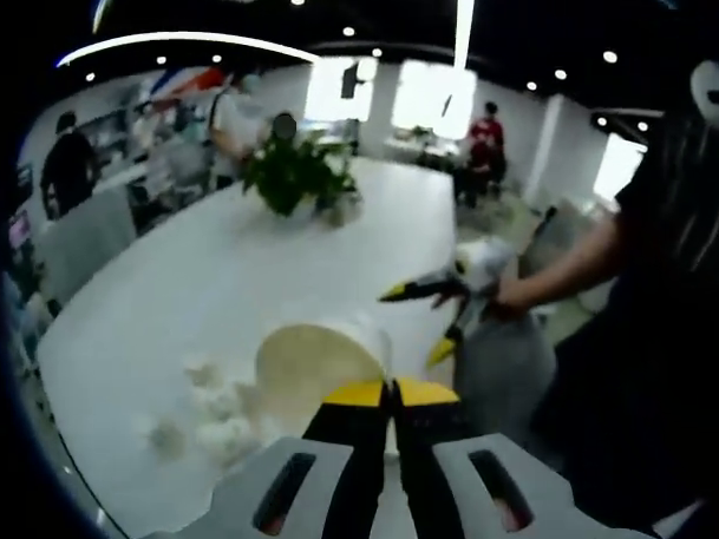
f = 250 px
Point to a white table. (215, 300)
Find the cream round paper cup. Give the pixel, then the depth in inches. (312, 370), 4.4 inches
